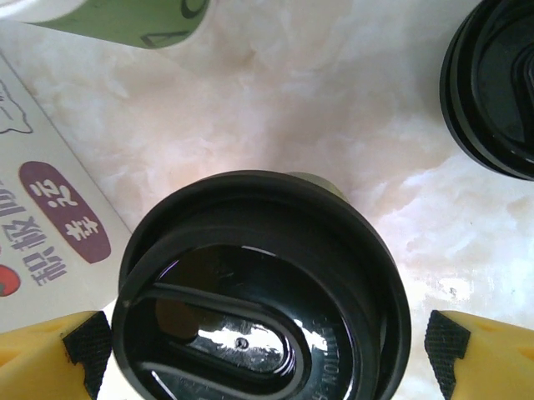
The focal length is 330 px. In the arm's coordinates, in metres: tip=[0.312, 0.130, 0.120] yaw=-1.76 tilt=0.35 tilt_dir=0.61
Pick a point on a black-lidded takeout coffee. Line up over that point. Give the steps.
Black-lidded takeout coffee: pixel (259, 292)
Where the gripper would land: (269, 327)
Offset right in the image ≈ -0.003 m
Offset up in the image ≈ 0.011 m
Image right, in the arm's axes = (cos(yaw), sin(yaw)) = (cos(-1.76), sin(-1.76)) = (-0.188, -0.982)
Image up, in the arm's axes = (-sin(yaw), cos(yaw)) = (0.982, -0.188)
Move = offset right · image right + offset up · image up = -0.003 · (-0.188, -0.982) + 0.011 · (0.982, -0.188) = (0.011, 0.001) m
Goal = tip + move = (0.312, 0.130) + (0.011, 0.001) = (0.323, 0.131) m
Distance to move = √(0.011² + 0.001²) = 0.011 m
Lined up before moving (within 0.02 m)? 0.011 < 0.02, so yes
